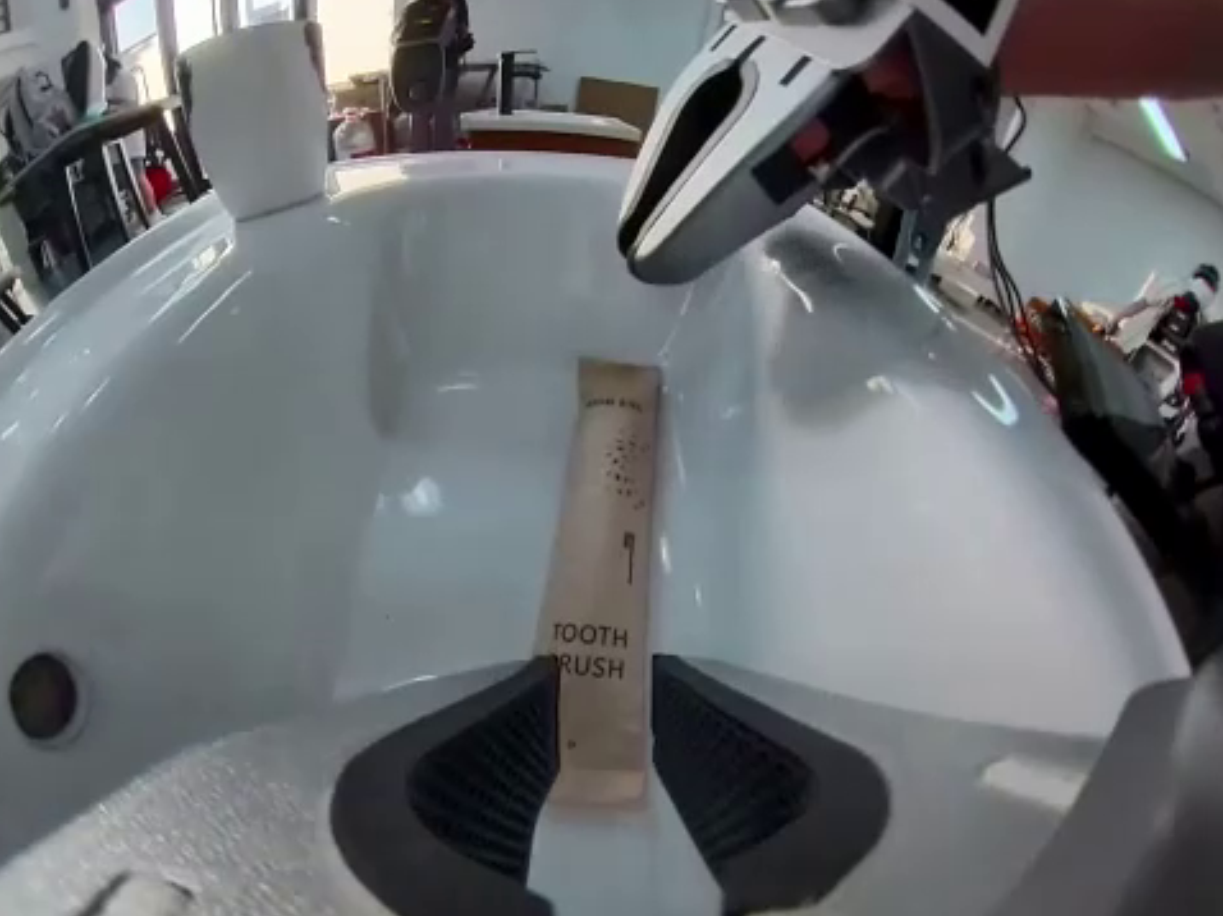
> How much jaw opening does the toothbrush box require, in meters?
approx. 0.042 m
